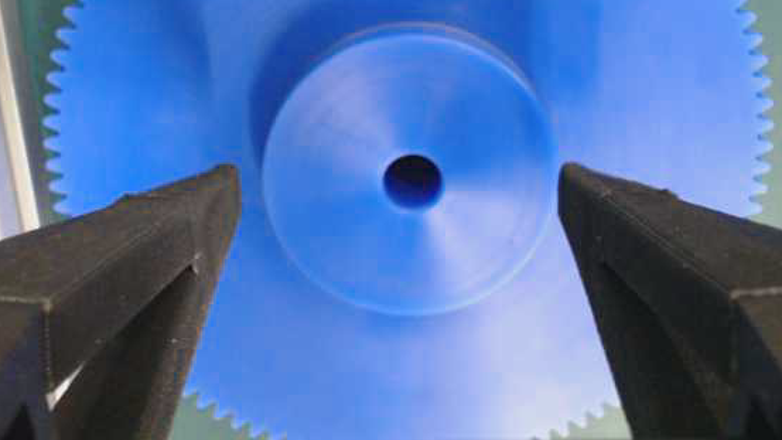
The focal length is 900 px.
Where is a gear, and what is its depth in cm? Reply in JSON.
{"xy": [396, 10], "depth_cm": 18.9}
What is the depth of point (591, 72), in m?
0.194
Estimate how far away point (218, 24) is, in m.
0.187
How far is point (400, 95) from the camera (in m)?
0.185
